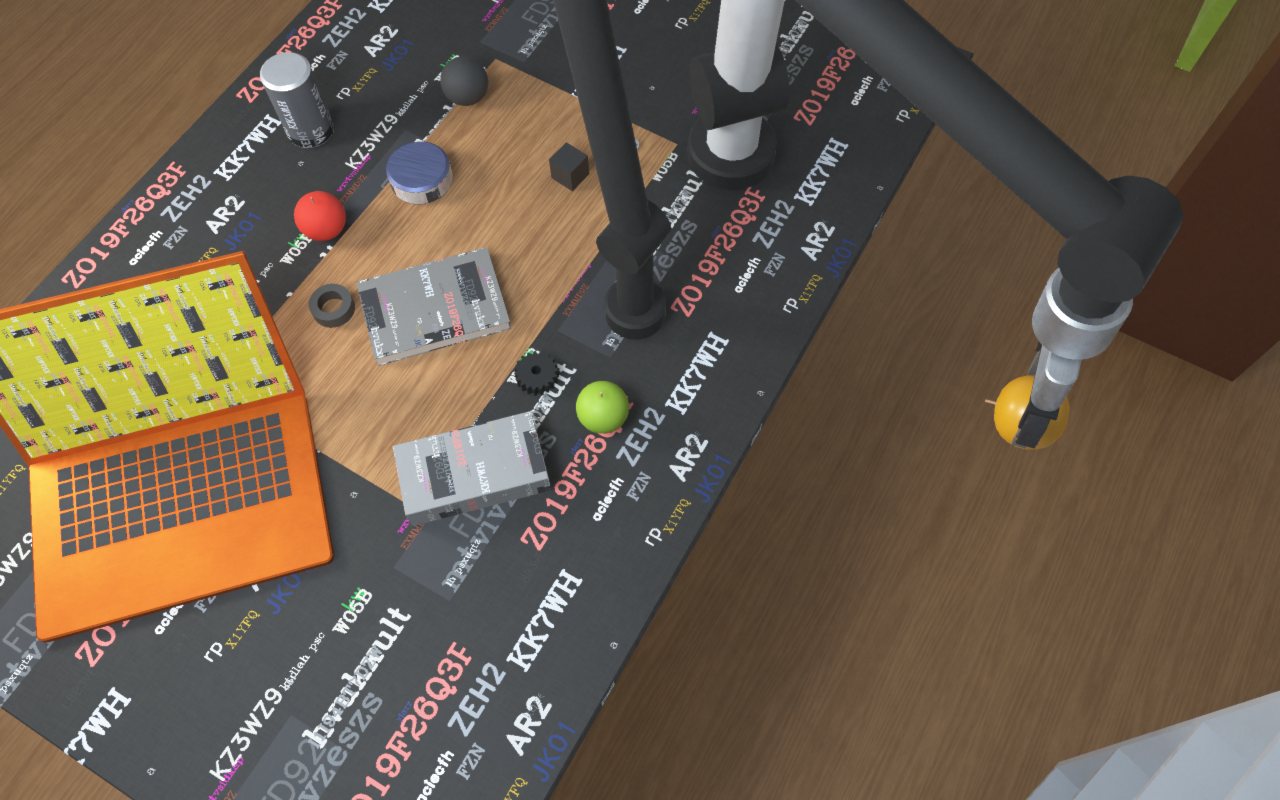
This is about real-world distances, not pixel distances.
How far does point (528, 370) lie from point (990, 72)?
1.750m

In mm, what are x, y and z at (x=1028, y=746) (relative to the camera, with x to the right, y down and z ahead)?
(690, 615, 1845)

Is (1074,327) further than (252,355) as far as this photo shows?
No

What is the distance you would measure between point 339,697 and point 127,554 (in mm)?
304

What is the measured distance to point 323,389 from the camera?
4.239 ft

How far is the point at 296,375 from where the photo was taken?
1.259 metres

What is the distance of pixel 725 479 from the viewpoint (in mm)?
1237

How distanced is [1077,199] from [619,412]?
633 mm

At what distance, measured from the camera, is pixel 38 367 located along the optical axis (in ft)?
3.826

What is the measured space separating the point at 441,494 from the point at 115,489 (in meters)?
0.392

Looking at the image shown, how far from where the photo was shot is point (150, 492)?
1221 millimetres

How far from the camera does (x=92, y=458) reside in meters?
1.241

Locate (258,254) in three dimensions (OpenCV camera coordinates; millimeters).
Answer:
(-506, -193, 1379)

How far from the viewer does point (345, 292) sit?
4.364 feet

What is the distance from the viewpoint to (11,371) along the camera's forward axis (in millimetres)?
1161

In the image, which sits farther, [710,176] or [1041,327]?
[710,176]

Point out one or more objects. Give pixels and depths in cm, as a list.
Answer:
- box (470, 468): 120.2 cm
- laptop (159, 444): 124.7 cm
